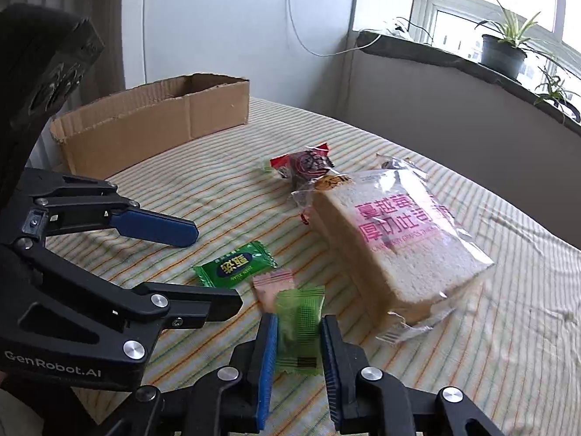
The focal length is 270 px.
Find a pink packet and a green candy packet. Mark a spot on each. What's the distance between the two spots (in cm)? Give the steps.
Pink packet: at (268, 284), depth ~ 15.1 cm
Green candy packet: at (251, 258), depth ~ 16.0 cm
Difference in the image plane ~ 1.8 cm
Depth difference = 16.0 - 15.1 = 0.9 cm
Distance = sqrt(difference in the image plane**2 + depth difference**2) = sqrt(1.8**2 + 0.9**2) = 2.0 cm
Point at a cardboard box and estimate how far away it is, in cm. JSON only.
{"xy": [122, 129], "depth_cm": 20.6}
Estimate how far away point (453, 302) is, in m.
0.131
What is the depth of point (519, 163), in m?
0.488
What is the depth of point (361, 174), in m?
0.176
